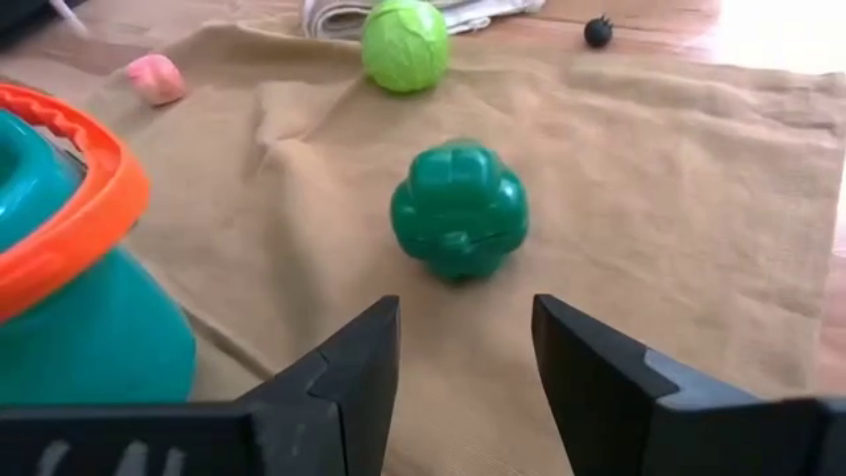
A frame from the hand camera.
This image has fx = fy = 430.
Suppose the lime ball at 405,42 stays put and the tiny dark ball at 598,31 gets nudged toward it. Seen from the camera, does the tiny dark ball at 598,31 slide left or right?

left

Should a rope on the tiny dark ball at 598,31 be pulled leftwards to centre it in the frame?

yes

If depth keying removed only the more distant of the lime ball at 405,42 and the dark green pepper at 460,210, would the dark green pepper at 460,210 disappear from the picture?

no

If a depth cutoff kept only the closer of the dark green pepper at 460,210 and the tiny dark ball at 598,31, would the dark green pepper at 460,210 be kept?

yes

